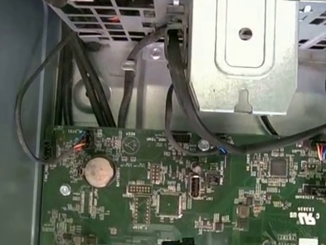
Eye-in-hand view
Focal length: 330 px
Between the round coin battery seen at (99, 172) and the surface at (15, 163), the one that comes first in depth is the surface at (15, 163).
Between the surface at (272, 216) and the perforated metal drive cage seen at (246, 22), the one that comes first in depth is the perforated metal drive cage seen at (246, 22).
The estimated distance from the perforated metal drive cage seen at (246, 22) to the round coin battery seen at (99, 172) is 13.5 cm.
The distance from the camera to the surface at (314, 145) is 21.3 cm.
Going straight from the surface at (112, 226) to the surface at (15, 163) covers 7.8 cm.
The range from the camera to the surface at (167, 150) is 22.8 cm.
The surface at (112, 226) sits 22.7 cm from the camera.
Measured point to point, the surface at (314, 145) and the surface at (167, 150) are 9.6 cm apart.
